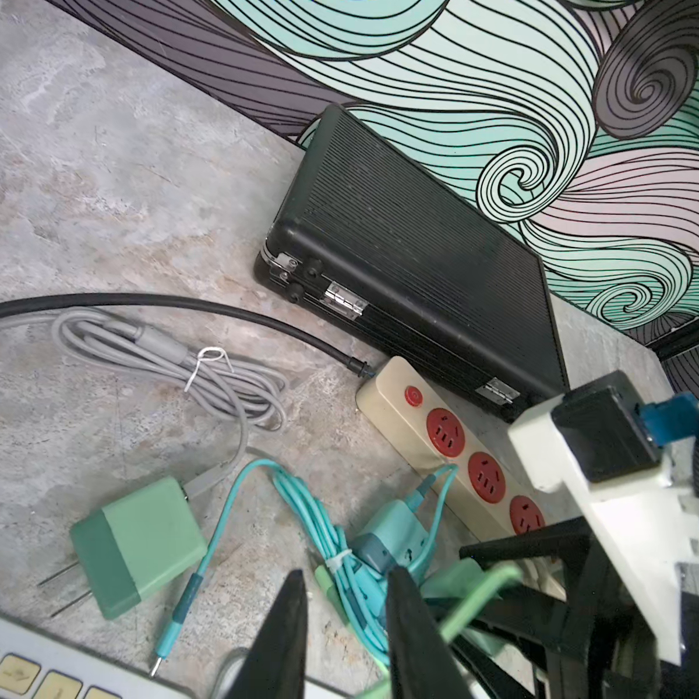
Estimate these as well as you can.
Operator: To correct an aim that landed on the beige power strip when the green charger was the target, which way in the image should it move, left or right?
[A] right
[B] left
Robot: B
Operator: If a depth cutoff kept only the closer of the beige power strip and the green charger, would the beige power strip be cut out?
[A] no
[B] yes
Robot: B
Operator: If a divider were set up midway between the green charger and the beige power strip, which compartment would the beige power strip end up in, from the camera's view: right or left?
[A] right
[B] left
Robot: A
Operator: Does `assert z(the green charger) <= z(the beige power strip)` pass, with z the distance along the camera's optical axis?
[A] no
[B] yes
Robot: B
